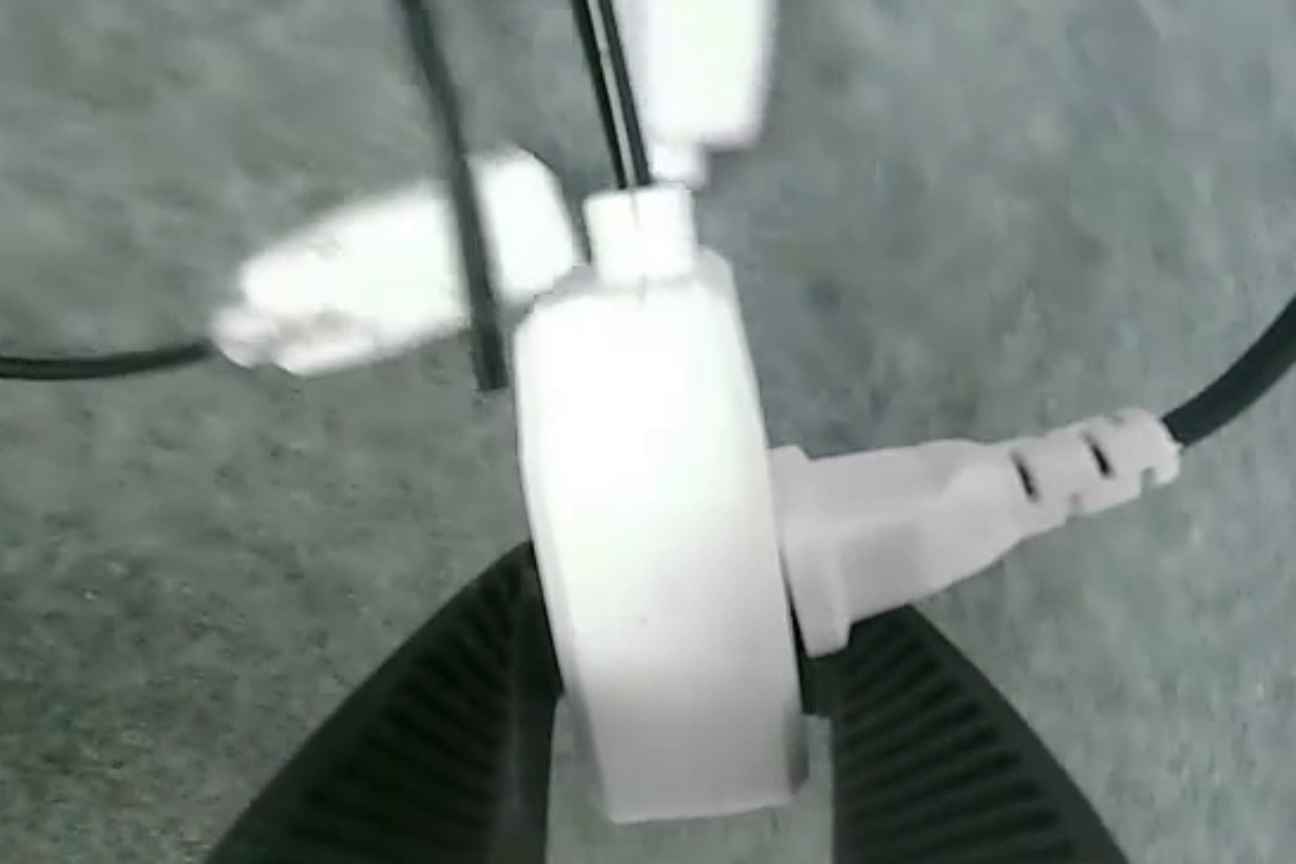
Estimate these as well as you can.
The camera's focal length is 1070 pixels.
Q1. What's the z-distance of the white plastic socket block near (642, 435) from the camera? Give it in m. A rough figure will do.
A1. 0.11

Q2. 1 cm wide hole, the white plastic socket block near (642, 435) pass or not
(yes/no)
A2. No

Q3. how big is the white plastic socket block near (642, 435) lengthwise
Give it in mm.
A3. 65

